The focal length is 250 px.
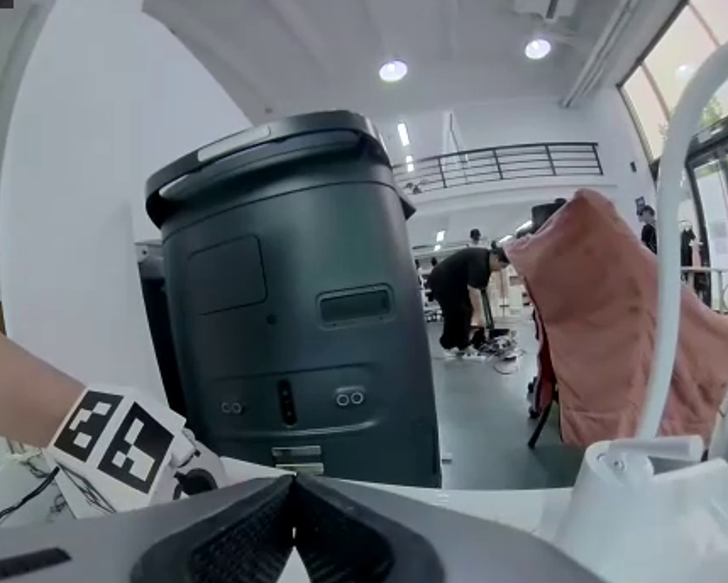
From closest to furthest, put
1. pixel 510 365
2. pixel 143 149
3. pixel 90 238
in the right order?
pixel 90 238, pixel 143 149, pixel 510 365

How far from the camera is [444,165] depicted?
18.636ft

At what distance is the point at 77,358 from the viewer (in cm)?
23.4

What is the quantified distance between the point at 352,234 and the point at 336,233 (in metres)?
0.029

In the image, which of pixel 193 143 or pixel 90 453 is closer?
pixel 90 453

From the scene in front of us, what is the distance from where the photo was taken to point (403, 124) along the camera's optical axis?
5962 millimetres

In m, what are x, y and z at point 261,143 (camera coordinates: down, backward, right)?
(-0.242, -0.371, -0.148)

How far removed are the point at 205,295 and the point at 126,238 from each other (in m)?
0.208

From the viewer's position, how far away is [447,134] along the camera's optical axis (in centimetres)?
626.7

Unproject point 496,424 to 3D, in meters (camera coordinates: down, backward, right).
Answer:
(0.677, -1.255, 0.759)

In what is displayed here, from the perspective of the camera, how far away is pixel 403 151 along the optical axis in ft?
22.493

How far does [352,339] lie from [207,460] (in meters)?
0.296

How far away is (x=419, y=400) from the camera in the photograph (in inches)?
18.48

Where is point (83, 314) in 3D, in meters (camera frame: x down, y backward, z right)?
(0.011, -0.265, -0.451)

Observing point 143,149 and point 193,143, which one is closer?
point 143,149

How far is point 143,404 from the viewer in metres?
0.126

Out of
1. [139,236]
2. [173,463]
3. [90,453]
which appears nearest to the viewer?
[90,453]

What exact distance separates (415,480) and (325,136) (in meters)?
0.666

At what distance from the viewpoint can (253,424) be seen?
0.414 m

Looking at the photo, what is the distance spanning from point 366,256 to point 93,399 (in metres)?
0.418

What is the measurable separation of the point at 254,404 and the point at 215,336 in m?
0.152

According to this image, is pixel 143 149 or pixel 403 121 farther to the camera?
pixel 403 121

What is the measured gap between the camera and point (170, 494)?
13.7 cm
